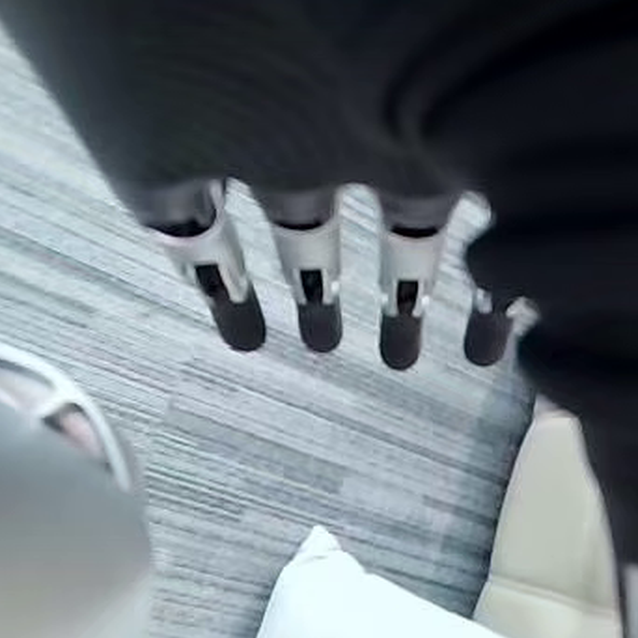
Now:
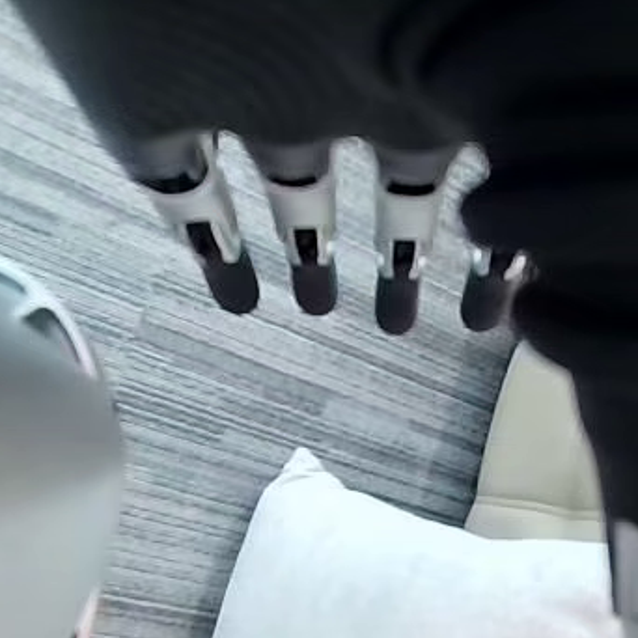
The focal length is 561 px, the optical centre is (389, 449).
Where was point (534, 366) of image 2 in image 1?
[545, 448]
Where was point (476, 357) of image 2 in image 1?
[489, 433]
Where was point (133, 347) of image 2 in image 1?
[160, 433]
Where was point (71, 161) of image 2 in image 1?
[109, 256]
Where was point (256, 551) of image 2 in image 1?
[273, 635]
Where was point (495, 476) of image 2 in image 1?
[509, 556]
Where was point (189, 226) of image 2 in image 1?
moved
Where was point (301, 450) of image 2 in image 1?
[317, 529]
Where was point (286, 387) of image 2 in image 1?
[305, 466]
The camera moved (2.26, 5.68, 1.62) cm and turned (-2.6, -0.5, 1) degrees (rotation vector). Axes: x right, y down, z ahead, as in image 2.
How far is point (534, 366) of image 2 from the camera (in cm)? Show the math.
In image 1: (545, 448)
Lens distortion: small
With the camera's turn undone = (545, 448) rotated by (2.6, 0.5, -1) degrees = (550, 420)
Disparity in y = 420 − 366 = 54 px
Pixels from centre = 420 − 449 = -29 px
Depth = (focal length × move down − pixels from centre × move ahead) / disparity = (561 × 5.68 − (-29) × 1.62) / 54 = (3186.48 − (-46.98)) / 54 = 3233.46 / 54 = 59.9 cm
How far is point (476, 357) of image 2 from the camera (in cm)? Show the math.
In image 1: (489, 433)
Lens distortion: small
With the camera's turn undone = (489, 433) rotated by (2.6, 0.5, -1) degrees = (494, 406)
Disparity in y = 406 − 357 = 49 px
Pixels from centre = 406 − 449 = -43 px
Depth = (focal length × move down − pixels from centre × move ahead) / disparity = (561 × 5.68 − (-43) × 1.62) / 49 = (3186.48 − (-69.66)) / 49 = 3256.14 / 49 = 66.5 cm
